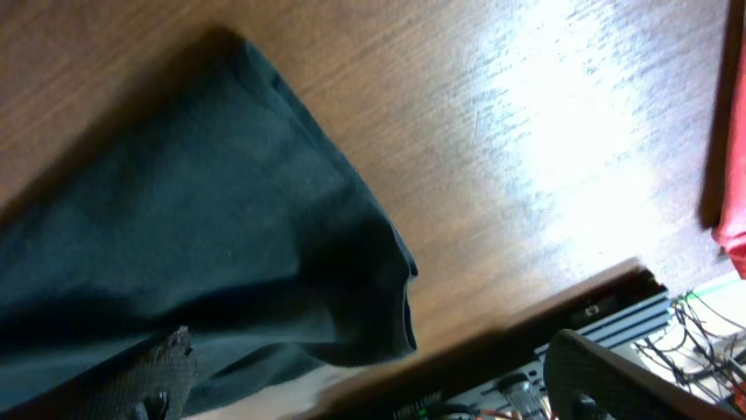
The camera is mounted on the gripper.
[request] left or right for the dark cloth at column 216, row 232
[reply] left
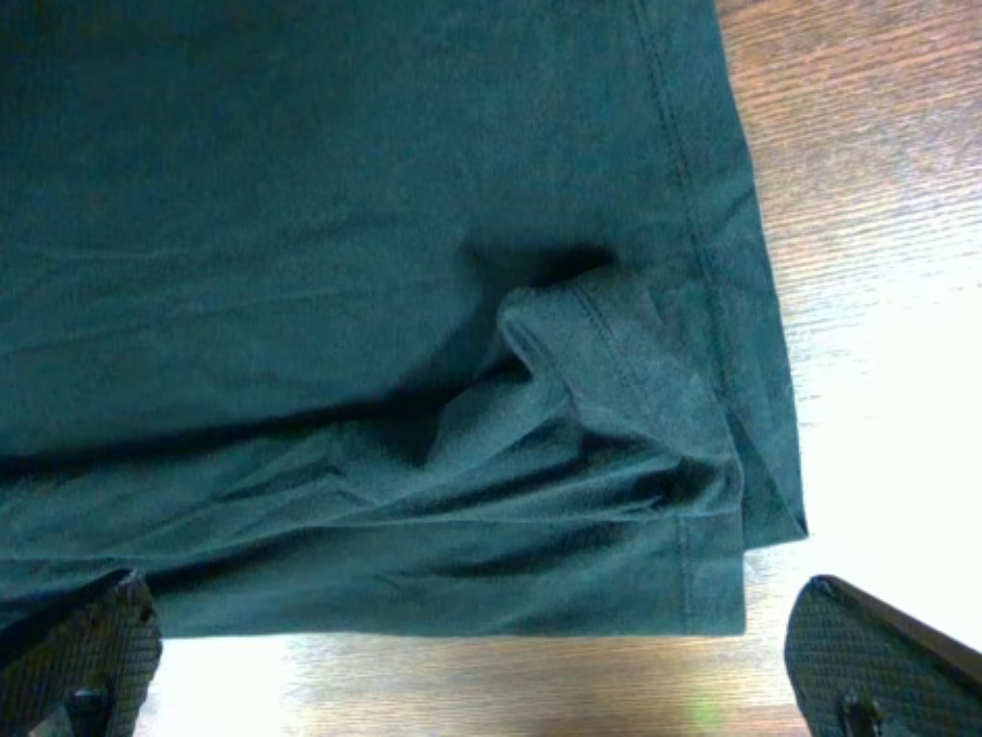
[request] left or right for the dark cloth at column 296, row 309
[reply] left
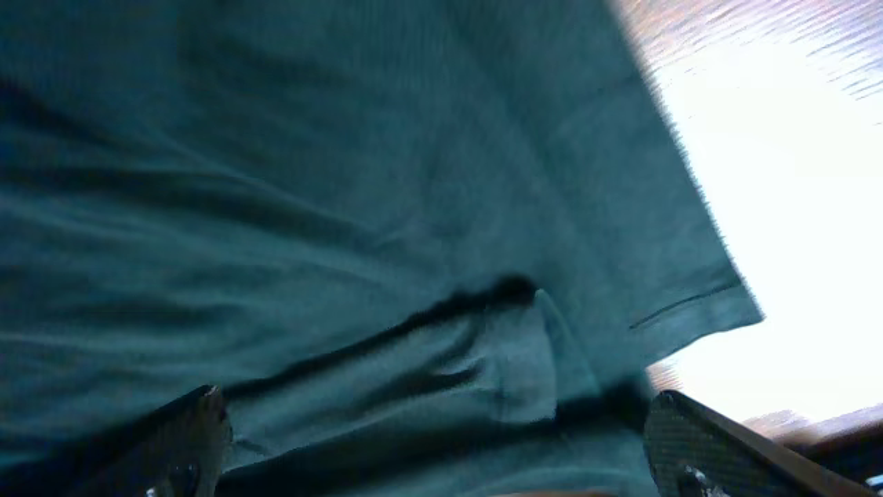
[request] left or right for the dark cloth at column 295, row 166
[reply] left
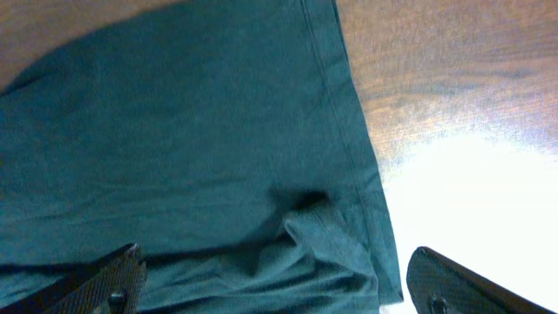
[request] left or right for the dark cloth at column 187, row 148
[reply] left
